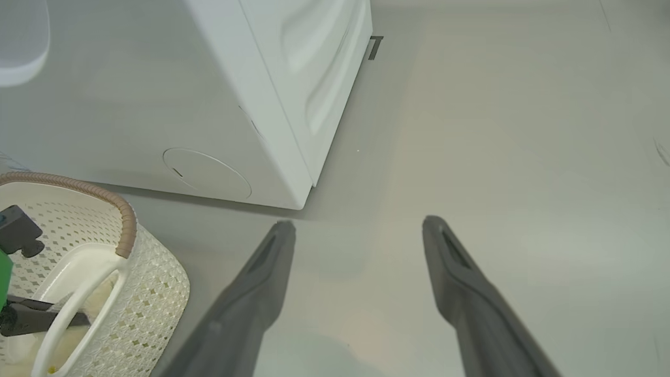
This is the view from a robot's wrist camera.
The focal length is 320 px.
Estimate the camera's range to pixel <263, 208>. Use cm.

About 47.2cm.

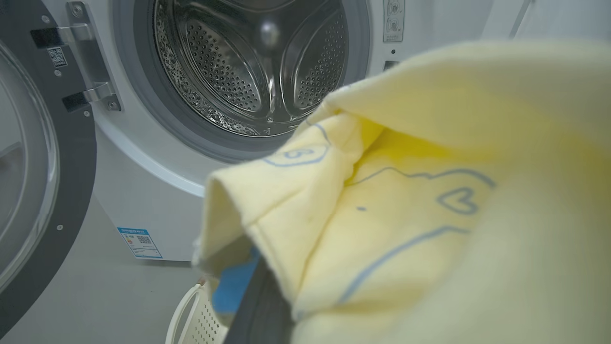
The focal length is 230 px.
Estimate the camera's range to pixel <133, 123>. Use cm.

About 35.8cm.

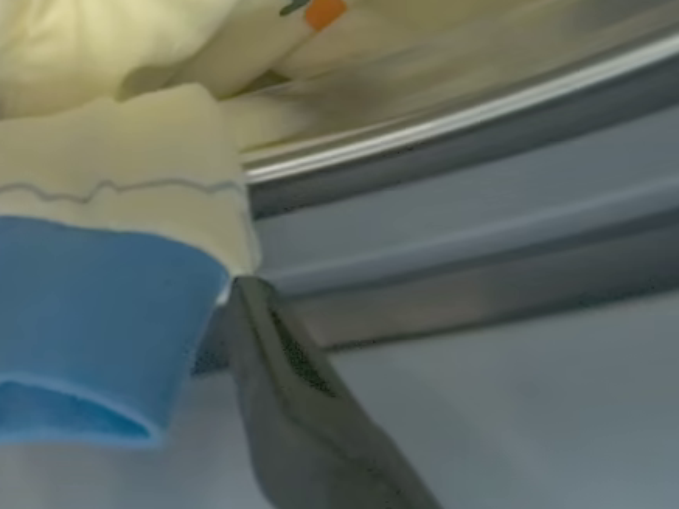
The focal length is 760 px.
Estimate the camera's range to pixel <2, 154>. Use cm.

About 11.9cm.

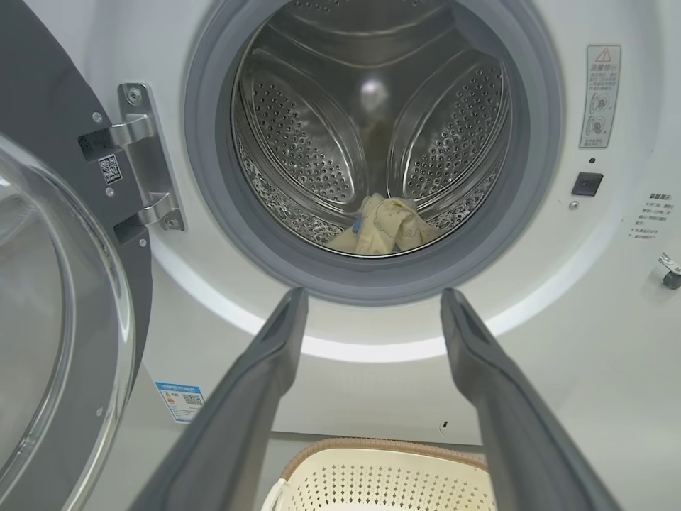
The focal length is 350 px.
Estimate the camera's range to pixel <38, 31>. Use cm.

About 20.8cm.

